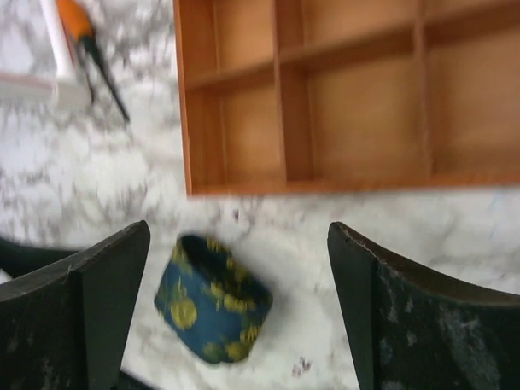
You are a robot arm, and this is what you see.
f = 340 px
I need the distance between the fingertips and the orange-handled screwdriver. approximately 38.0 centimeters
